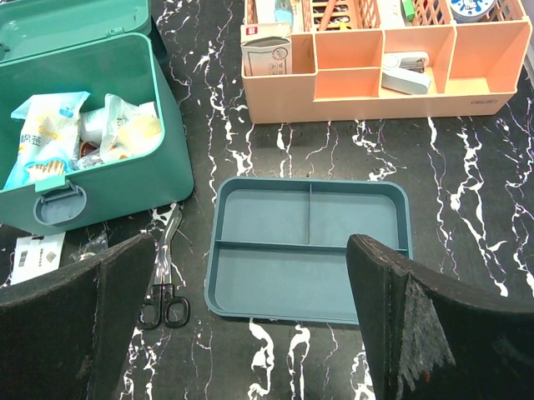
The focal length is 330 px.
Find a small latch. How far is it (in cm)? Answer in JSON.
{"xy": [59, 205], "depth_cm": 29.9}
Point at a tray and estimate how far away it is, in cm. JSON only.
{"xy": [309, 207], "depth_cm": 39.6}
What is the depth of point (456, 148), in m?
0.41
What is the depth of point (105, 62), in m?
0.37
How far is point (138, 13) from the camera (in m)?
0.40
